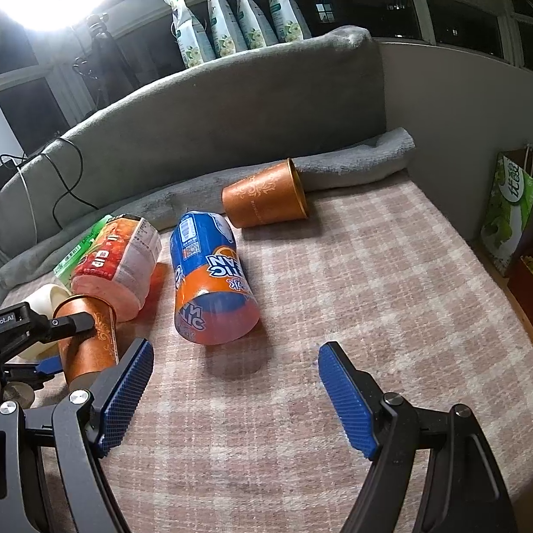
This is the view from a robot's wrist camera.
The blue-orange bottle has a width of 55 mm.
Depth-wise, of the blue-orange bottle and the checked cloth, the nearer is the blue-orange bottle.
